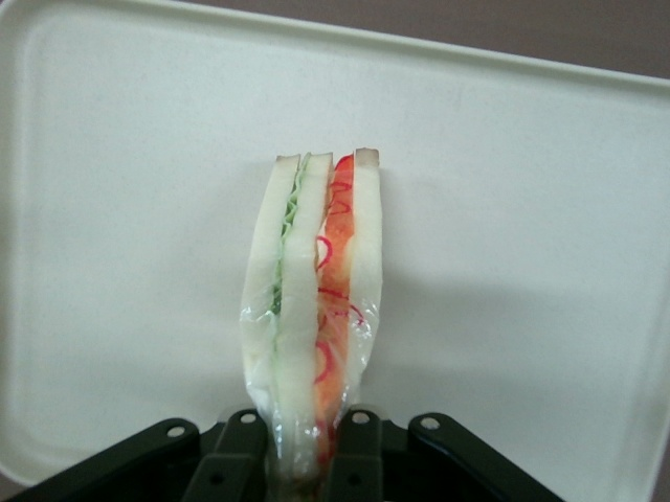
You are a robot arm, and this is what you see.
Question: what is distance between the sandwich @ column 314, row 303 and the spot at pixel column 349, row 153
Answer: 111mm.

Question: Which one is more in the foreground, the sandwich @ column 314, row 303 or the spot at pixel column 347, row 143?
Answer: The sandwich @ column 314, row 303.

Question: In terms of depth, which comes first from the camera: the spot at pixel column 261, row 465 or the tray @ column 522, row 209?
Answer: The spot at pixel column 261, row 465.

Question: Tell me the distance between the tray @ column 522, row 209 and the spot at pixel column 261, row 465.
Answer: 181mm.

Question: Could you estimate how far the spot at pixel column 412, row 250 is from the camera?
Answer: 219mm.

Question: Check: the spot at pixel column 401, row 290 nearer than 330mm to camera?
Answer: Yes.

